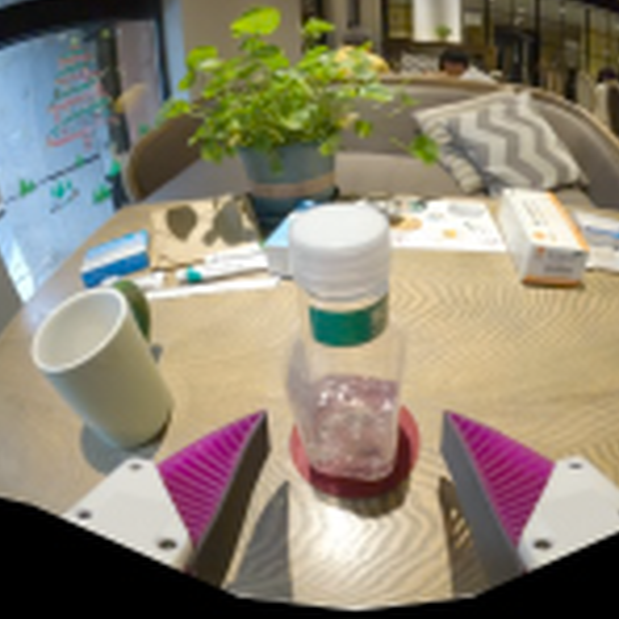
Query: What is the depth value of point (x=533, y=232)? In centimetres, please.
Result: 33.2 centimetres, roughly.
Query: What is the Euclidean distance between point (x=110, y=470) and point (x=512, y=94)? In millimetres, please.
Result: It comes to 1538 millimetres.
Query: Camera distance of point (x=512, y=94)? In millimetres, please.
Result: About 1046 millimetres.
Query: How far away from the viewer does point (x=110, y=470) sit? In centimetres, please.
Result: Estimated at 23.0 centimetres.
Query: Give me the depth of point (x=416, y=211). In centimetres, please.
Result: 49.6 centimetres or so.
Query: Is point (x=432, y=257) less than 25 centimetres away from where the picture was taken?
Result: No.
